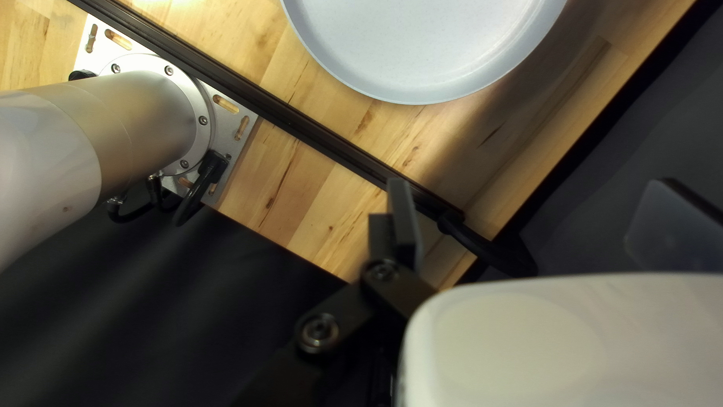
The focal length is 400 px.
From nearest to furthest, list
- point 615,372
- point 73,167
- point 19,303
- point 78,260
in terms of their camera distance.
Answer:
point 615,372 < point 73,167 < point 19,303 < point 78,260

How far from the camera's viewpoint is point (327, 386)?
9.0 centimetres

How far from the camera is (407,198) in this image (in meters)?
0.128

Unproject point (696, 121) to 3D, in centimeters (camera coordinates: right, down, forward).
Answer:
(28.3, -6.6, 33.4)

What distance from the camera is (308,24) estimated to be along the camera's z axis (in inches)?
14.42

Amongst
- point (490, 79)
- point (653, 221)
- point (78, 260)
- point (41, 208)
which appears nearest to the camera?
point (653, 221)

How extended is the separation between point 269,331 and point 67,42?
14.27 inches

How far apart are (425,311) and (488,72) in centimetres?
33.4

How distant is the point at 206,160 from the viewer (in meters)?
0.427

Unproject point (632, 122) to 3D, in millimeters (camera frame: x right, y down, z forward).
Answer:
(257, -73, 373)

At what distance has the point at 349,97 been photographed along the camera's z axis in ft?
1.300

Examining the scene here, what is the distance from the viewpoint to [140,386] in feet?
1.204

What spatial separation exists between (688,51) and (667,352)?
0.406 meters

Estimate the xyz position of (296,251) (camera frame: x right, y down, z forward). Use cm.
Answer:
(-7.2, 5.9, 47.3)

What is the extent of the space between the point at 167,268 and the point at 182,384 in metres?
0.131

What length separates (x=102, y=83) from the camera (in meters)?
0.318

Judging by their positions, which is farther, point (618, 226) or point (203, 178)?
point (203, 178)

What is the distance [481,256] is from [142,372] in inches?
13.33

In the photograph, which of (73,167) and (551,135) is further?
(551,135)

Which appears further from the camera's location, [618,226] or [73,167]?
[618,226]

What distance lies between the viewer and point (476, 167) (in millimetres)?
410

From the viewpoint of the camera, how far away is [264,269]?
1.577 feet

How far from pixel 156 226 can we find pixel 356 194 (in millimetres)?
249
